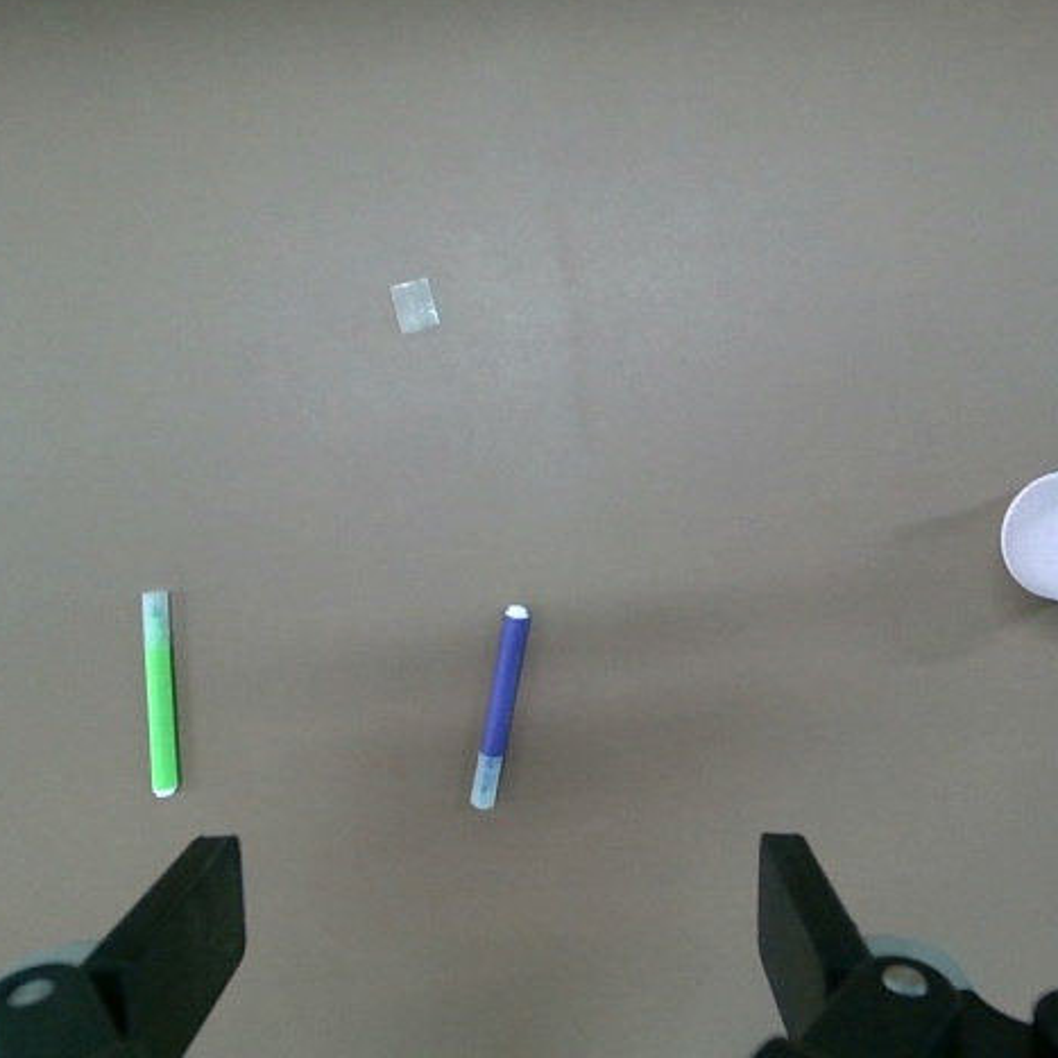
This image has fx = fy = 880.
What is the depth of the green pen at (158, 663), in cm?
56.0
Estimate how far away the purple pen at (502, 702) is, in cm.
56.3
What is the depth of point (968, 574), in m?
0.540
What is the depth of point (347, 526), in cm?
53.6
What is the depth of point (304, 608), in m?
0.542
